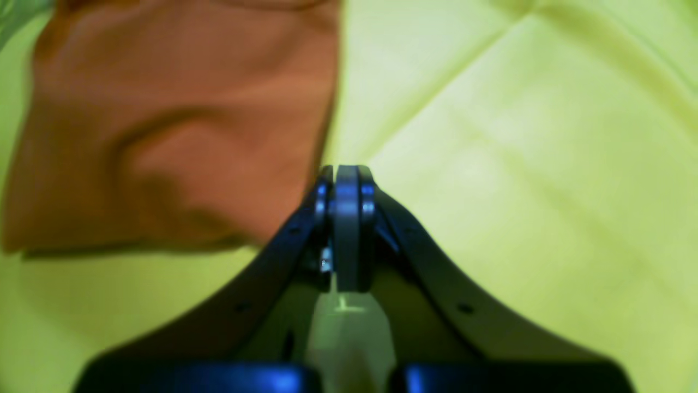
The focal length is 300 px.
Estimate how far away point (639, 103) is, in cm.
20.4
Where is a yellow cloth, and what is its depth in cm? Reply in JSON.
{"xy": [517, 119], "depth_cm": 19.6}
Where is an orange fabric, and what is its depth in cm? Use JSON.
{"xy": [170, 145], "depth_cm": 17.4}
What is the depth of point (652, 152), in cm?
19.5
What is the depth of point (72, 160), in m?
0.166
